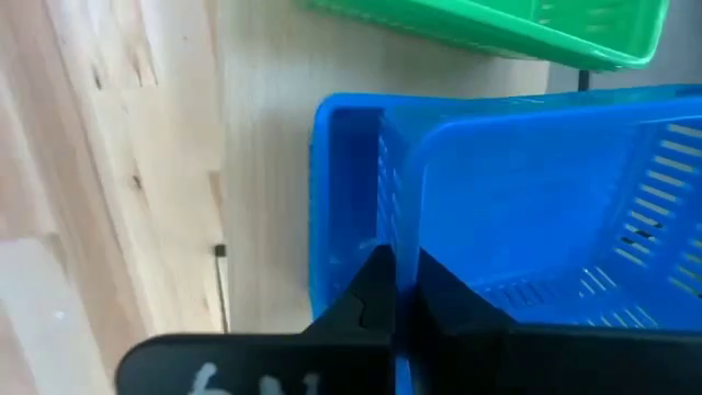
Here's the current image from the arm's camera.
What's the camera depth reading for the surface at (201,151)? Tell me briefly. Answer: About 29.2 cm from the camera.
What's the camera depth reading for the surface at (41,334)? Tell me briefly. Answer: About 27.4 cm from the camera.
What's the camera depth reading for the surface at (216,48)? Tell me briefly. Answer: About 27.7 cm from the camera.
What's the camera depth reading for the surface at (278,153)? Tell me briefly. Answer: About 31.9 cm from the camera.
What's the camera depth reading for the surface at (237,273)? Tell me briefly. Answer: About 33.0 cm from the camera.
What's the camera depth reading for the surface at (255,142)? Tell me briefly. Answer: About 30.8 cm from the camera.
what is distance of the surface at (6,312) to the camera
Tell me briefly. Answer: 26.1 cm or so.
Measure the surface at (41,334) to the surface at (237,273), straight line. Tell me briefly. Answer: It comes to 15.1 cm.
